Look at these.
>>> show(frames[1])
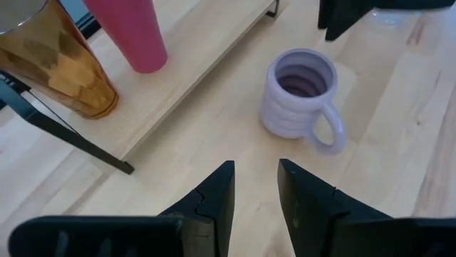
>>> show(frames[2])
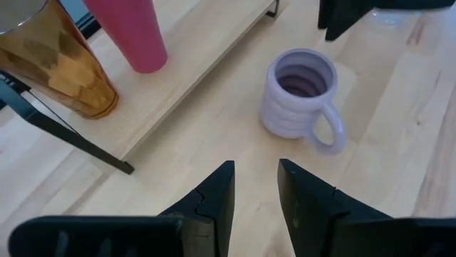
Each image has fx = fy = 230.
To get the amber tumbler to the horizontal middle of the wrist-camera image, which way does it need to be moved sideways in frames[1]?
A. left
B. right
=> B
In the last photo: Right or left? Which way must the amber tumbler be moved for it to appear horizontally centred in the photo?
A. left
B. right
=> B
